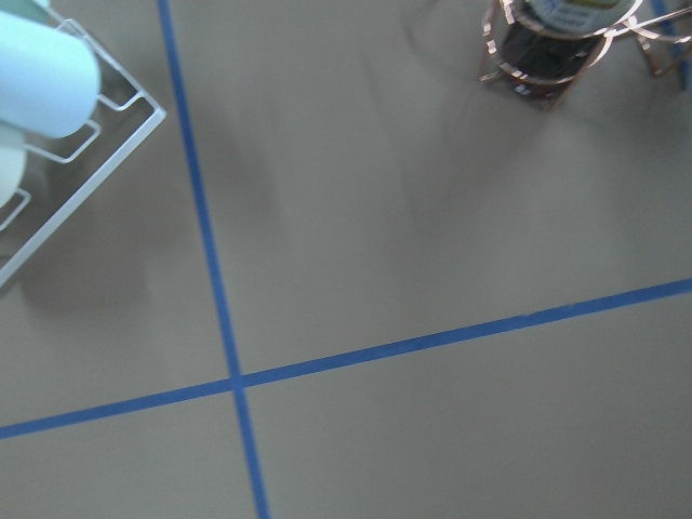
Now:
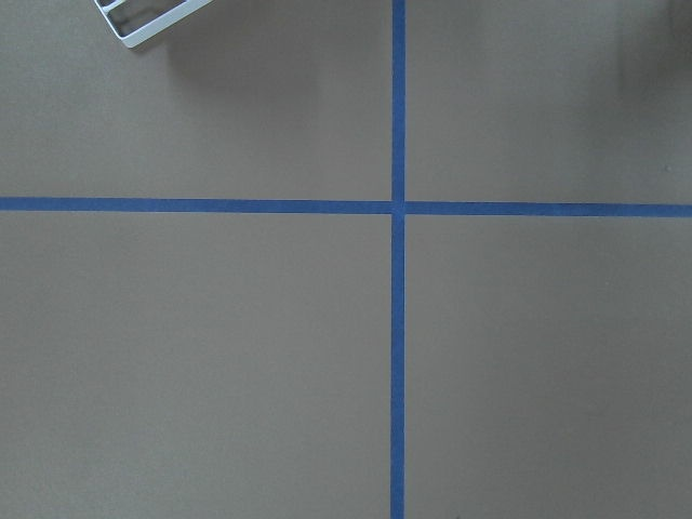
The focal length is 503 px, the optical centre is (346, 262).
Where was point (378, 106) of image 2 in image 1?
[202, 293]
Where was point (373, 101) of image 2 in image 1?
[196, 290]
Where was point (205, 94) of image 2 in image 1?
[57, 319]
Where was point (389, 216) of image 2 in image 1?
[230, 393]
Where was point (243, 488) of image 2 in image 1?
out of view
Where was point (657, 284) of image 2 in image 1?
[497, 404]
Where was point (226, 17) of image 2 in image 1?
[63, 248]
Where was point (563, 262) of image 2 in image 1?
[399, 401]
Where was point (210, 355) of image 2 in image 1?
out of view
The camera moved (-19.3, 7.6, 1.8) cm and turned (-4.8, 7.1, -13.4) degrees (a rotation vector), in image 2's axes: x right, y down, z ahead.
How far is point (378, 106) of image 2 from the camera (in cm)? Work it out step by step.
In image 1: (202, 293)
Lens distortion: small
With the camera's turn undone = (202, 293) rotated by (4.8, -7.1, 13.4) degrees = (134, 208)
Parallax in x = 134 - 378 = -244 px
Pixels from centre = 134 - 346 = -212 px
Depth = (focal length × move right - pixels from centre × move ahead) / parallax = (503 × (-19.3) - (-212) × 1.8) / (-244) = (-9707.9 - (-381.6)) / (-244) = -9326.3 / (-244) = 38.2 cm
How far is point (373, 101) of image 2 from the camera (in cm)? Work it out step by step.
In image 1: (196, 290)
Lens distortion: small
With the camera's turn undone = (196, 290) rotated by (4.8, -7.1, 13.4) degrees = (128, 204)
Parallax in x = 128 - 373 = -245 px
Pixels from centre = 128 - 346 = -218 px
Depth = (focal length × move right - pixels from centre × move ahead) / parallax = (503 × (-19.3) - (-218) × 1.8) / (-245) = (-9707.9 - (-392.4)) / (-245) = -9315.5 / (-245) = 38.0 cm
